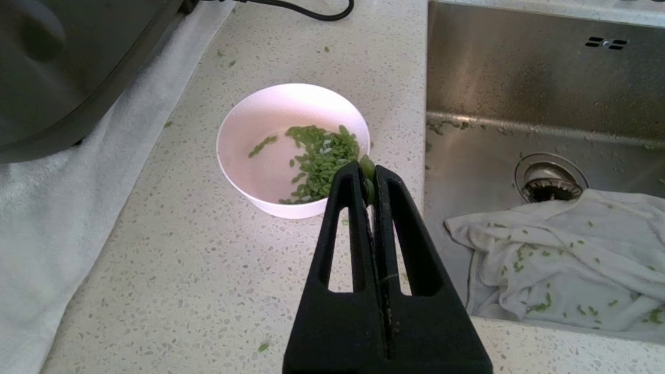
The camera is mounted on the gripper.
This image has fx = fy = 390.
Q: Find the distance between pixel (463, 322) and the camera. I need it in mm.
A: 75 mm
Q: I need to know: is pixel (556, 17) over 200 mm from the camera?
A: yes
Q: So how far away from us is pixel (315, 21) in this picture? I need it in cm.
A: 44.4 cm
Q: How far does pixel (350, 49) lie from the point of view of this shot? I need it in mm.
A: 419 mm
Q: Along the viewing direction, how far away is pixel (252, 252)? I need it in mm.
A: 295 mm
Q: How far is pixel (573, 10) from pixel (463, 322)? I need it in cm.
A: 55.3 cm
